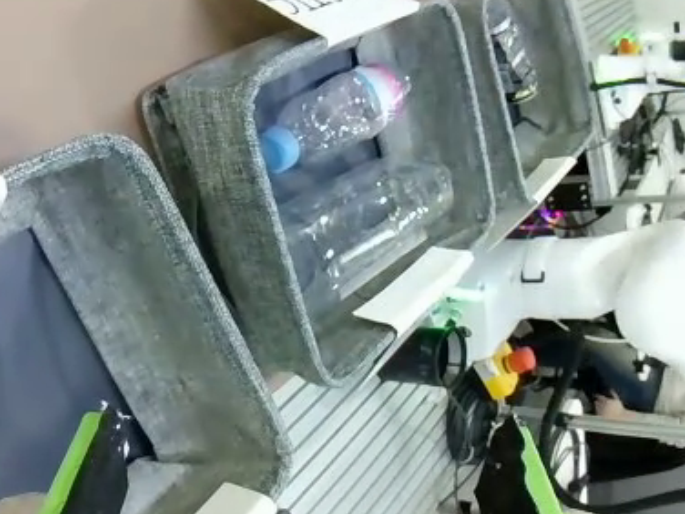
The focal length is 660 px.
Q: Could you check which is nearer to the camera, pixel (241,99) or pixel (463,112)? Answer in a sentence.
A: Checking pixel (241,99) against pixel (463,112), the one with less depth is pixel (241,99).
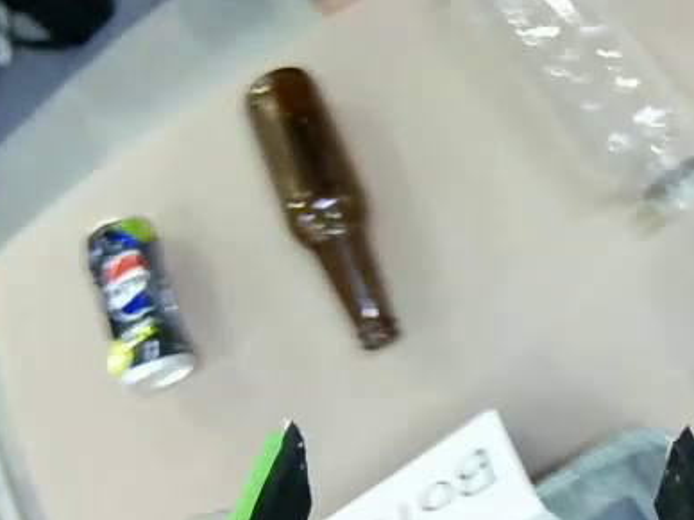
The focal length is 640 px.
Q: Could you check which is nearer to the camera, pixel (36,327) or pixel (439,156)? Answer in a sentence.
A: Checking pixel (36,327) against pixel (439,156), the one with less depth is pixel (439,156).
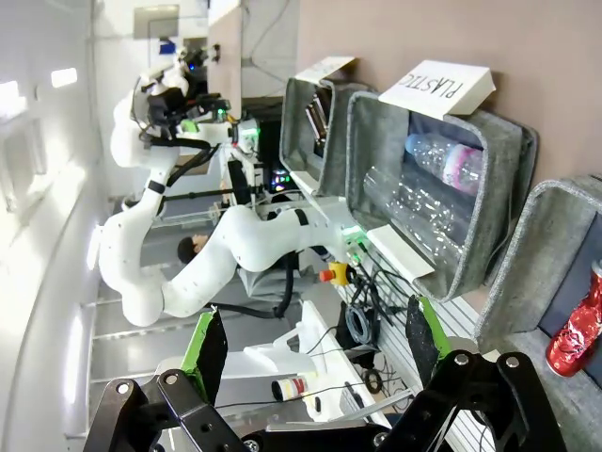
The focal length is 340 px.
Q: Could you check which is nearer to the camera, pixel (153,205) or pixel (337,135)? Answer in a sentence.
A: Checking pixel (153,205) against pixel (337,135), the one with less depth is pixel (337,135).
